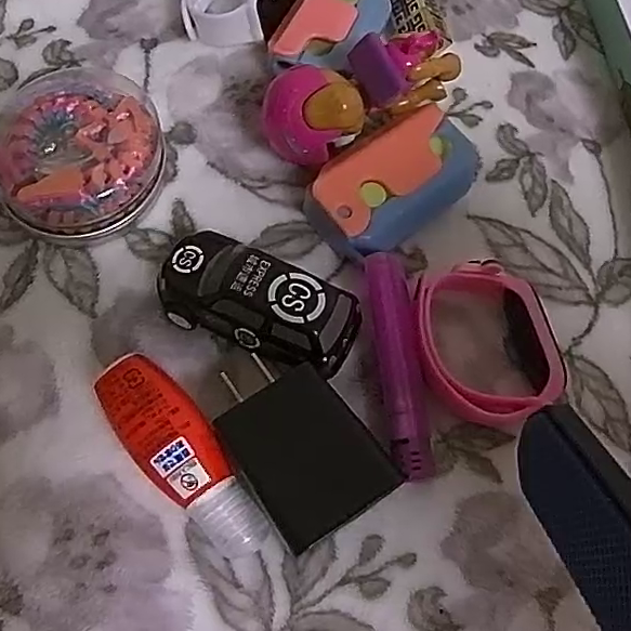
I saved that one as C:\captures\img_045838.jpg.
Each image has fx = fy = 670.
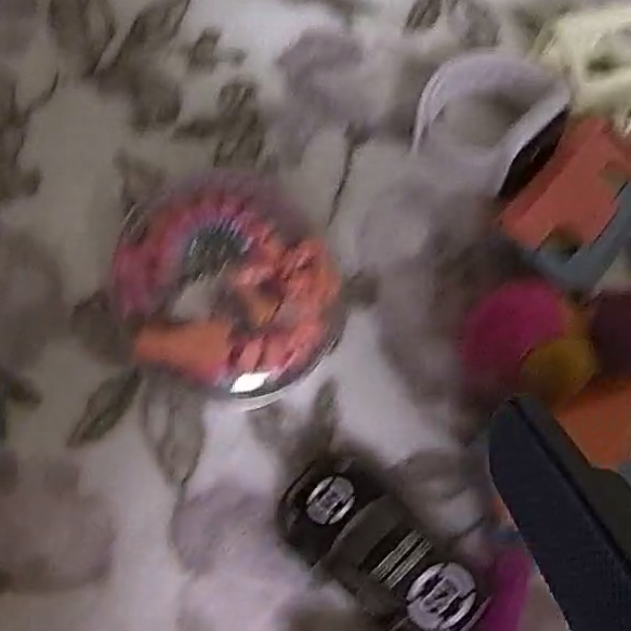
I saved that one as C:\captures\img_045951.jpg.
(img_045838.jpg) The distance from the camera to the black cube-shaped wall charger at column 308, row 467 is 19 cm.
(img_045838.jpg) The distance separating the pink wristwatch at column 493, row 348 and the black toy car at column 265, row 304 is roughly 9 cm.
